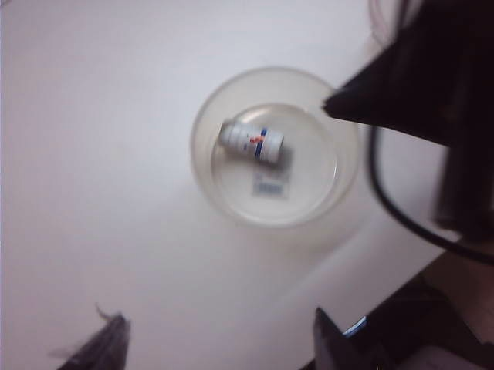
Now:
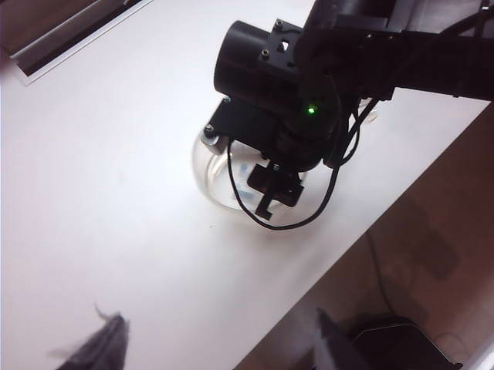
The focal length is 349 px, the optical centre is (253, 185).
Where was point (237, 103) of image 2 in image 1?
moved
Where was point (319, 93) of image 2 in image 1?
moved
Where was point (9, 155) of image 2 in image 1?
out of view
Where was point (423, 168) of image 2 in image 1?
out of view
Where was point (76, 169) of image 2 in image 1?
[61, 132]
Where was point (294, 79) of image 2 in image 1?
moved
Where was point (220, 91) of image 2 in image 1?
moved
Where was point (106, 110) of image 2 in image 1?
[100, 49]
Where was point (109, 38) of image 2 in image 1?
out of view
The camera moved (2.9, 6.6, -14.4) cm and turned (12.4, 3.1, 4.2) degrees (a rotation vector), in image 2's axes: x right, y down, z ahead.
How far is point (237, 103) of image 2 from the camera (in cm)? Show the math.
In image 1: it moved, so can't triangulate
Estimated depth: about 37.7 cm
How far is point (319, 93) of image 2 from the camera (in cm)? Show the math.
In image 1: it moved, so can't triangulate
Estimated depth: about 24.0 cm
